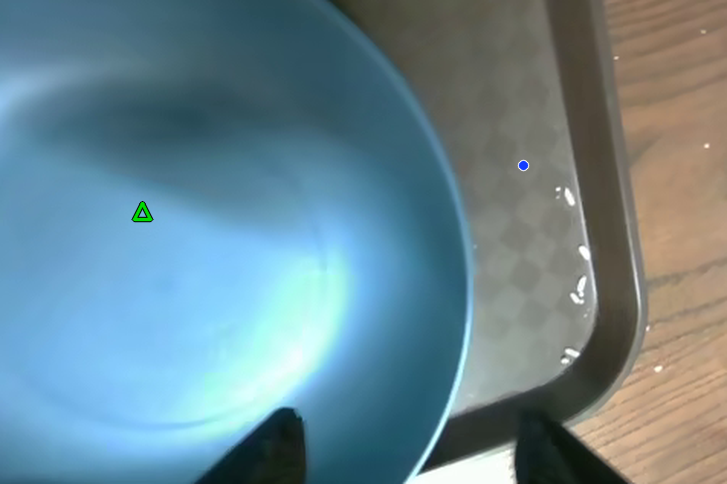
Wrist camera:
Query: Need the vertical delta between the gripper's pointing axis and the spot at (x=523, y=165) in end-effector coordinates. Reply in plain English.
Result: I'd say 1.8 centimeters up.
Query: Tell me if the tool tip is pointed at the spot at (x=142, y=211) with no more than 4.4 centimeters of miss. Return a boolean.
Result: false
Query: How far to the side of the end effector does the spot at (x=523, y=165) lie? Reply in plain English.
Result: For the spot at (x=523, y=165): 4.8 centimeters to the right.
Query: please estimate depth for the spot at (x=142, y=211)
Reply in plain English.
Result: I'd say 17.3 centimeters.
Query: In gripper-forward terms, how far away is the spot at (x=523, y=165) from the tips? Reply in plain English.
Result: It's 12.2 centimeters.
